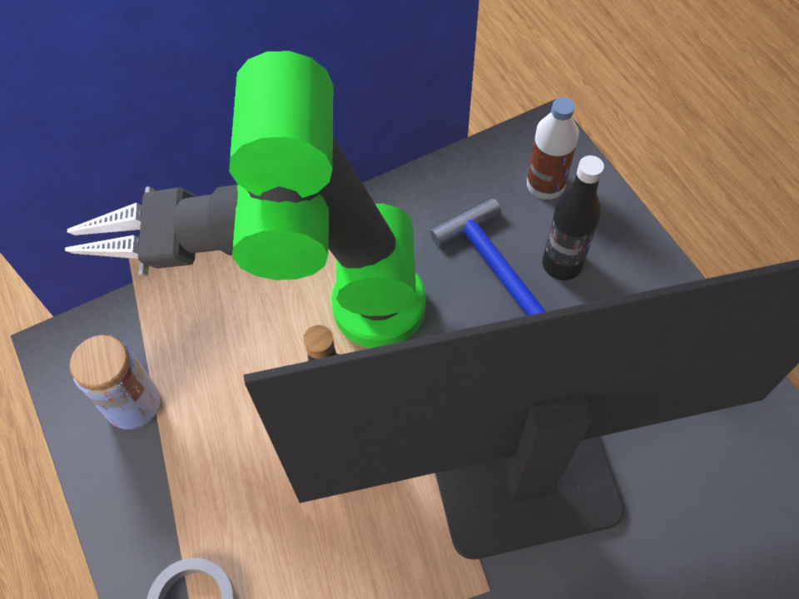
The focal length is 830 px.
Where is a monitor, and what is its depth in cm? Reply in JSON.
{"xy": [529, 403], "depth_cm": 81.5}
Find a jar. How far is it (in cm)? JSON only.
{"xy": [115, 382], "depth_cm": 99.7}
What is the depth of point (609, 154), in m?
2.253
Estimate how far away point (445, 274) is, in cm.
122.2
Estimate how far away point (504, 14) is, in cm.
251.4
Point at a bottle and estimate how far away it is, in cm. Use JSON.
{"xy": [553, 150], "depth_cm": 118.2}
